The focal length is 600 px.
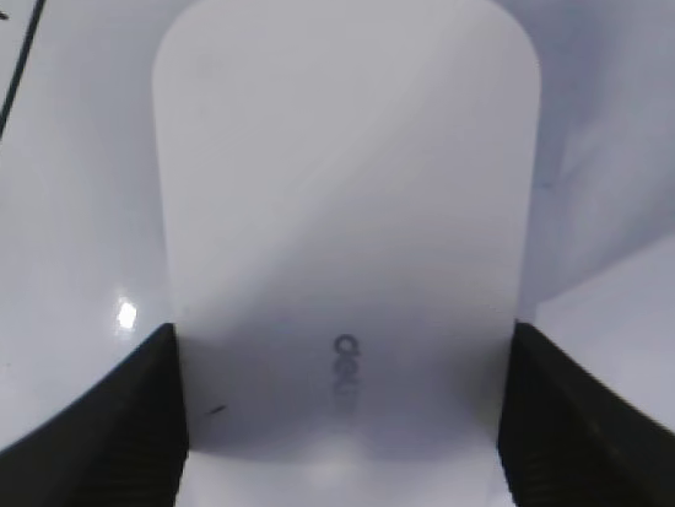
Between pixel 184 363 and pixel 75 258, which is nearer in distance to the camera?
pixel 184 363

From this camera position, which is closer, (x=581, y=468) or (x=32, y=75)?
(x=581, y=468)

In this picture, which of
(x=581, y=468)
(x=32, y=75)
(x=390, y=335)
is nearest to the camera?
(x=581, y=468)

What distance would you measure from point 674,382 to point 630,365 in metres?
0.013

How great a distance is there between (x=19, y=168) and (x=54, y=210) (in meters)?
0.012

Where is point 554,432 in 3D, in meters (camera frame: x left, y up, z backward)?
(-0.032, -0.027, -0.091)

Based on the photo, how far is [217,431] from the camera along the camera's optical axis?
4.60 inches

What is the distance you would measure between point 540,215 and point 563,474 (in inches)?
2.52

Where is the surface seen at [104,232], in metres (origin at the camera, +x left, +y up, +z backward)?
(0.056, 0.005, -0.146)

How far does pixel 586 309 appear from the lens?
0.476 feet

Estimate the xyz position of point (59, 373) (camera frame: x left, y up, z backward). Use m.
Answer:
(0.074, -0.032, -0.165)

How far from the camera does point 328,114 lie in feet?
0.310

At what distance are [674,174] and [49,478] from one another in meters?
0.128

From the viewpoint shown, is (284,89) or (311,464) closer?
(284,89)

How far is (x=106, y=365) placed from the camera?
0.163 meters

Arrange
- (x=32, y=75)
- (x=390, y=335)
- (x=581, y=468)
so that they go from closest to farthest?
(x=581, y=468) → (x=390, y=335) → (x=32, y=75)

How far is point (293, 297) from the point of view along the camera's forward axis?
0.346 ft

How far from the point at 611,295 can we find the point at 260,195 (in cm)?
9.2

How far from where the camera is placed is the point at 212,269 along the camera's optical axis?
0.341ft

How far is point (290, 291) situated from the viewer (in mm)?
105

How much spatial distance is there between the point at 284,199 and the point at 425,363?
4.0cm

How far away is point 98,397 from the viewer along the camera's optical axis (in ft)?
0.295

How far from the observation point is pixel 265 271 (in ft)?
0.340
